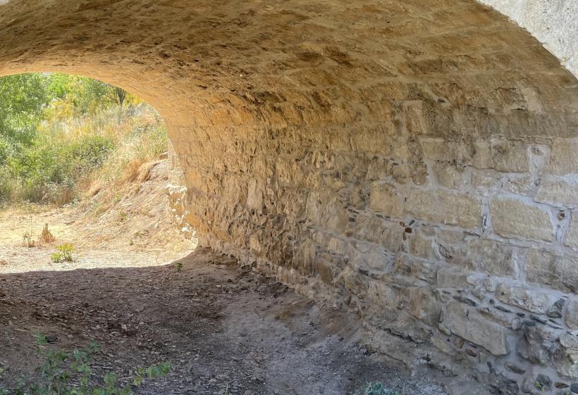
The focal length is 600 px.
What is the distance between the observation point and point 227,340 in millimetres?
5261

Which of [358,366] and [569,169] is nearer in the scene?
[569,169]

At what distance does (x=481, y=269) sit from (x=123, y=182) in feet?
31.3

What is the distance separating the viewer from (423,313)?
13.7 ft

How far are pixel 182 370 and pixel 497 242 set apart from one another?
2.44m

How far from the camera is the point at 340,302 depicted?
5065 millimetres

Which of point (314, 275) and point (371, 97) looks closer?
point (371, 97)

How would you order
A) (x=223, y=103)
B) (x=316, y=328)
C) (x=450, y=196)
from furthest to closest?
(x=223, y=103) → (x=316, y=328) → (x=450, y=196)

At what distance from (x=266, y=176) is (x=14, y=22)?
12.0 ft

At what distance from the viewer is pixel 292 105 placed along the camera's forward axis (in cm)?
539

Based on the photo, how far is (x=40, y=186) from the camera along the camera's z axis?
1480 cm

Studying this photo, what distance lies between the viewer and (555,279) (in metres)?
3.39

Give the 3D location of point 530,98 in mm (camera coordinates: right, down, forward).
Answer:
(1311, -544, 3367)

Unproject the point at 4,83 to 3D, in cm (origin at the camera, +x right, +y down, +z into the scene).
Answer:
(-826, -332, 1680)

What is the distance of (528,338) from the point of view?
11.4 feet

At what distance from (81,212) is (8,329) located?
7.94m

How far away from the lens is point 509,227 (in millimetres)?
3617

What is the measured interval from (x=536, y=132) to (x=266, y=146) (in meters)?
3.22

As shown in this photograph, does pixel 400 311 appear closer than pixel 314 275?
Yes

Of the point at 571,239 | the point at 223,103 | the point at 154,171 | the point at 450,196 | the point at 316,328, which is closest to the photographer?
the point at 571,239

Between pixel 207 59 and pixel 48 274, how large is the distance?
3721 millimetres

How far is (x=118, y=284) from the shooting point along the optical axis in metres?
6.76

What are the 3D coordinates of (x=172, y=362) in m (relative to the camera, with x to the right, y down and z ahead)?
(-0.91, 1.28, 4.67)
